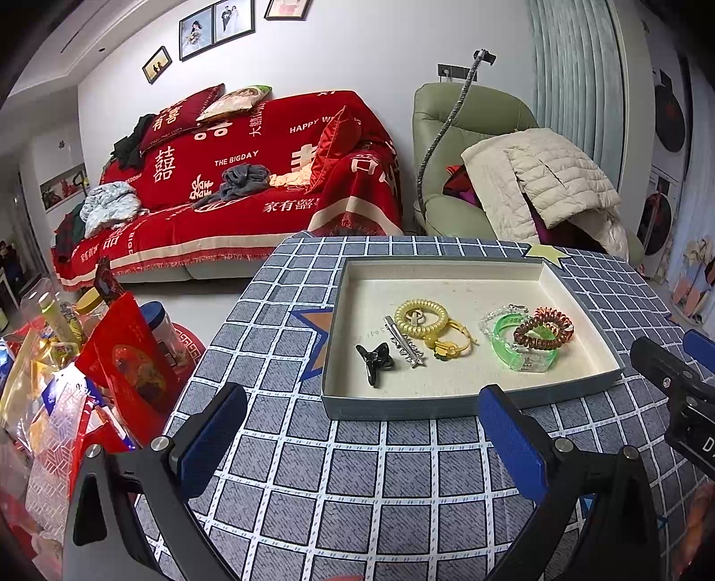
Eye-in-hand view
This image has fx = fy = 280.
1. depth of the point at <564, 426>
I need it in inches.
6.9 in.
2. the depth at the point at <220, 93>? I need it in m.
1.309 m.
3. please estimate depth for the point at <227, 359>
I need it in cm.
26.3 cm.
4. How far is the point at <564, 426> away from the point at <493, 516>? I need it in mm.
104 mm.
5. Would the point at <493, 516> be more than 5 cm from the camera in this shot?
Yes.
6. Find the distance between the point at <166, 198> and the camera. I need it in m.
1.449 m.
